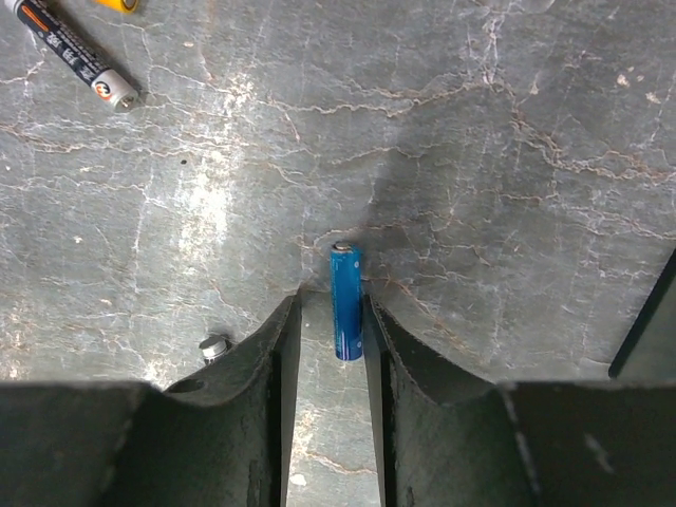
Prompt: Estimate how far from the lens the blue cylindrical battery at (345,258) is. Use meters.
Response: Roughly 0.139 m

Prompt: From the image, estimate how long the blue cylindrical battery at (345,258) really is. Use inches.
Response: Roughly 1.8 in

